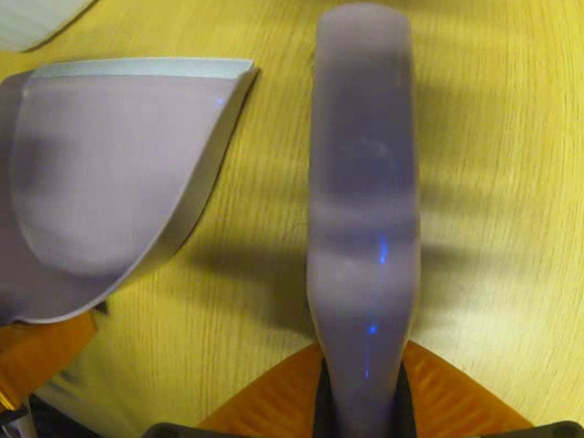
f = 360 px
i need the depth for pixel (582, 74)
Report lengths in m. Just the number.
=> 0.110
What's the depth of pixel (267, 386) in this frame? Report lengths in m. Just the number.
=> 0.109
Roughly how much farther back than pixel (231, 424) is pixel (217, 335)? Report lengths in m. Just the number.
=> 0.073
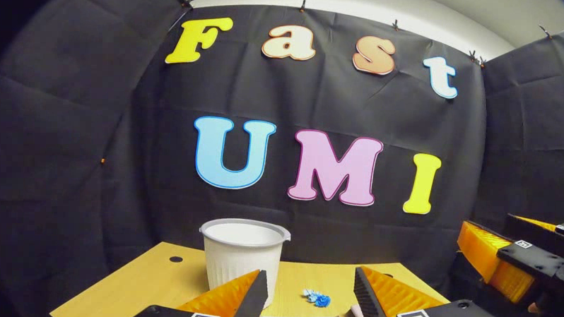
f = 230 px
i need the depth for pixel (248, 150)
Report lengths in m. Just the number.
=> 0.828
What's the depth of pixel (284, 51) in this frame? Report lengths in m. Just the number.
=> 0.847
Roughly how much farther back than pixel (207, 316) is pixel (163, 72)? Report lengths in m. Just the number.
=> 0.792
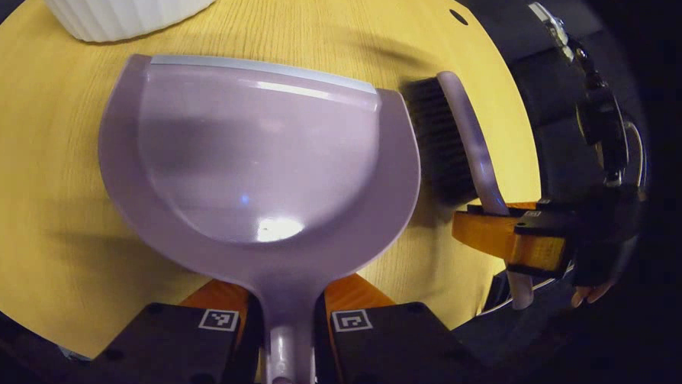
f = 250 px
i need the depth for the dustpan at (255, 153)
Report lengths in m. Just the number.
=> 0.137
What's the depth of pixel (196, 81) in this frame? Report lengths in m. Just the number.
=> 0.116
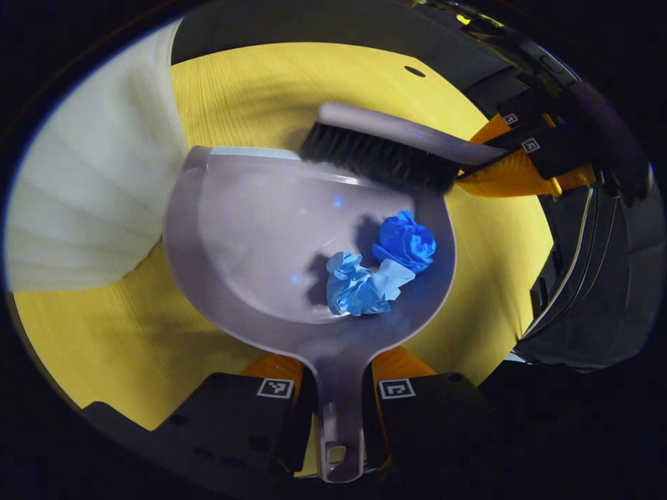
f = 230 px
i need the depth for pixel (221, 244)
Report lengths in m. Just the number.
=> 0.134
What's the depth of pixel (213, 339) in this frame? Report lengths in m. Just the number.
=> 0.140
